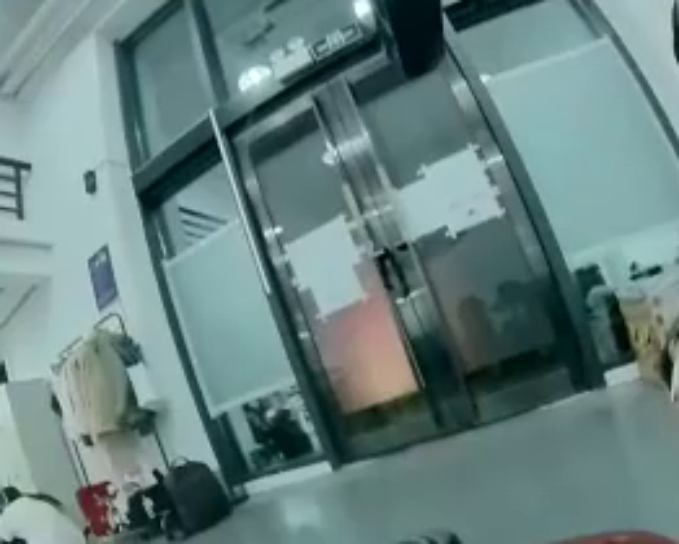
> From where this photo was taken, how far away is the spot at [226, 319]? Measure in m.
It's 2.91 meters away.
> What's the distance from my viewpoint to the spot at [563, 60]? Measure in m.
2.17 meters.
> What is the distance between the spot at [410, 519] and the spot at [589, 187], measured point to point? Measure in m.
Roughly 2.02 meters.
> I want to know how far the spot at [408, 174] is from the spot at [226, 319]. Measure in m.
1.64 meters
